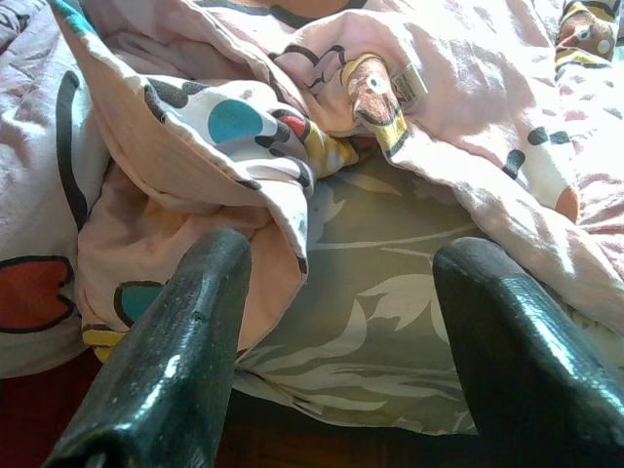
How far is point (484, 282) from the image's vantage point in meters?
0.07

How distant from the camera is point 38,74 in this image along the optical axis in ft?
0.87

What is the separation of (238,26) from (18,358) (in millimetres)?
272

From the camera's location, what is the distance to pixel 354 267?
0.25 meters

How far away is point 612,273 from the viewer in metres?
0.20

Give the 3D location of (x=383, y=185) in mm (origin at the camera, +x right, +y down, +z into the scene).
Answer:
(50, -33, 267)

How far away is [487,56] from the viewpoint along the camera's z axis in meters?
0.24

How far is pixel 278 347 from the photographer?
0.27 metres

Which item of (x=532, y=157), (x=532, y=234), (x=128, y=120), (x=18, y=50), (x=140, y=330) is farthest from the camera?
(x=18, y=50)

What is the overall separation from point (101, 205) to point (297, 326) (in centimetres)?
14.9

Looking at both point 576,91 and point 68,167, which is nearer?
point 68,167

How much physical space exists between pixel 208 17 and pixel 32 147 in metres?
0.14

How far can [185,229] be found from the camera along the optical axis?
218 millimetres

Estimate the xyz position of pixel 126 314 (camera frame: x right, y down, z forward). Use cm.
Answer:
(-11.2, 4.9, 23.5)

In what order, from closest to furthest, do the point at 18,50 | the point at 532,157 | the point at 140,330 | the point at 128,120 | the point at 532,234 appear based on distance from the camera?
the point at 140,330
the point at 128,120
the point at 532,234
the point at 532,157
the point at 18,50

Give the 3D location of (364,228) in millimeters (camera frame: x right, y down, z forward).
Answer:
(35, -3, 257)

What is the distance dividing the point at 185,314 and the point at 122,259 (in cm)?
18.9

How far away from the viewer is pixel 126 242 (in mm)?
235

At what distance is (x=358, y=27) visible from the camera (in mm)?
240

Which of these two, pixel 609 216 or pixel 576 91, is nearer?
pixel 609 216

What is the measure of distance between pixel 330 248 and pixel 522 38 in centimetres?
22.8

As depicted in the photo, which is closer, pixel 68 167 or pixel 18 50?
pixel 68 167

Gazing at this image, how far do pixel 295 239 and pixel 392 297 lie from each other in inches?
3.58
